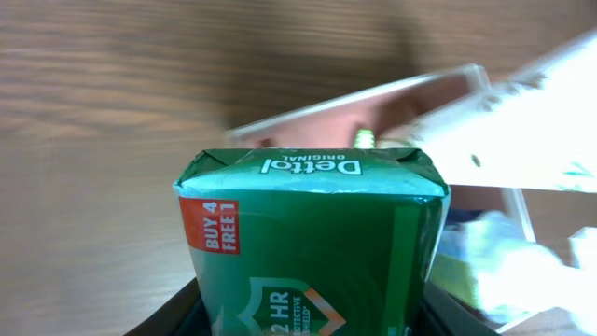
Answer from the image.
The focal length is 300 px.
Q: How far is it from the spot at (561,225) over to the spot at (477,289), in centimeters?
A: 23.8 cm
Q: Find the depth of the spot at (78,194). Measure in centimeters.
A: 24.3 cm
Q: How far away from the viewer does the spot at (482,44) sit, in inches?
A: 13.3 in
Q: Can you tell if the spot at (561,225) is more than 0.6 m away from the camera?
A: no
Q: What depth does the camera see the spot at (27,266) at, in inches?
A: 9.2 in
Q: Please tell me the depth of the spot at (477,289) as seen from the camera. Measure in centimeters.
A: 20.8 cm
